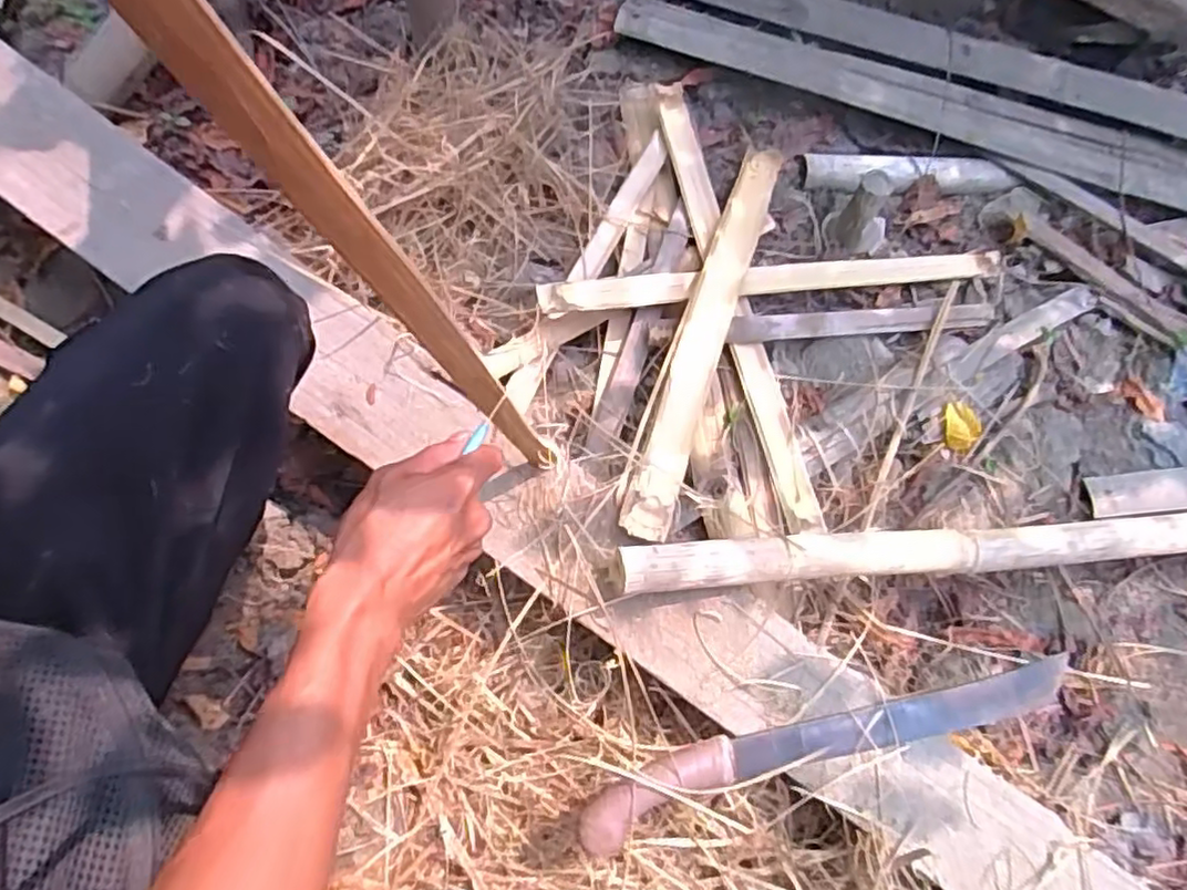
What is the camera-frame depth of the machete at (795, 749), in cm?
56.4
